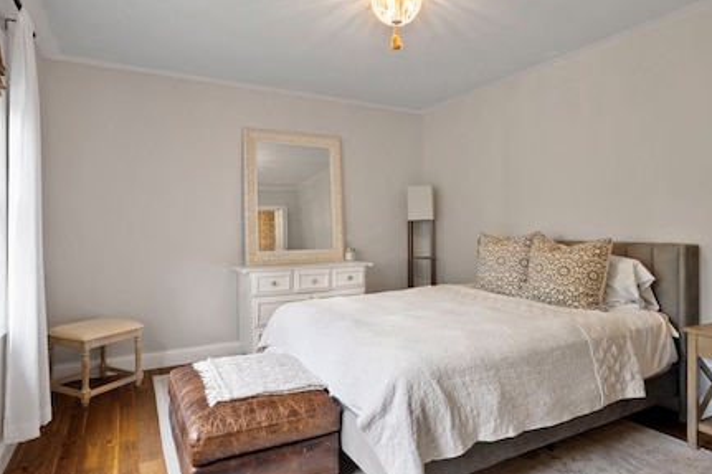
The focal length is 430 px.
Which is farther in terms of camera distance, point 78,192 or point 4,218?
point 78,192

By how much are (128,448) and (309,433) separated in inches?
45.3

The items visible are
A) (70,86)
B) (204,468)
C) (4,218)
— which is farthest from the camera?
(70,86)

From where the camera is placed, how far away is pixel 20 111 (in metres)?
2.20

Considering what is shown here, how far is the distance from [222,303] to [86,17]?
2335 mm

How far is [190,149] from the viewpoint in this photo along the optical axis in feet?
12.0

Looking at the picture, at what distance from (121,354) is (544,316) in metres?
3.12

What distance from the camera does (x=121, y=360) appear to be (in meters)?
3.42

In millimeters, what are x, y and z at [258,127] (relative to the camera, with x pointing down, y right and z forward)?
(-1003, -903, 3928)

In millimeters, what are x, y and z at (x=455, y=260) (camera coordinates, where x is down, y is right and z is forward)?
(233, 1010, 4520)

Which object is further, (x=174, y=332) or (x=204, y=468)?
(x=174, y=332)

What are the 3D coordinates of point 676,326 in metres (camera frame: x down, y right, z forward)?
(0.53, 1.91, 2.67)

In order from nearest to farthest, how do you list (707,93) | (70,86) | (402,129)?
(707,93)
(70,86)
(402,129)

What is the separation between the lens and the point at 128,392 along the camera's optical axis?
3.08 metres

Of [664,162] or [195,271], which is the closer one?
[664,162]

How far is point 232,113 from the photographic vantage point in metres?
3.81

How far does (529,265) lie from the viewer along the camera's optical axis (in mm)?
3111

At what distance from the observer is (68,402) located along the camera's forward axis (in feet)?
9.48

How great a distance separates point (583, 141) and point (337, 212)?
2207 millimetres

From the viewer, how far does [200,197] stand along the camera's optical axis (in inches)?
146

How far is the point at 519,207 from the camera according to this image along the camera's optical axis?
3801 millimetres

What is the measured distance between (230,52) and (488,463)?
301cm

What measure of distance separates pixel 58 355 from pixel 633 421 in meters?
3.95
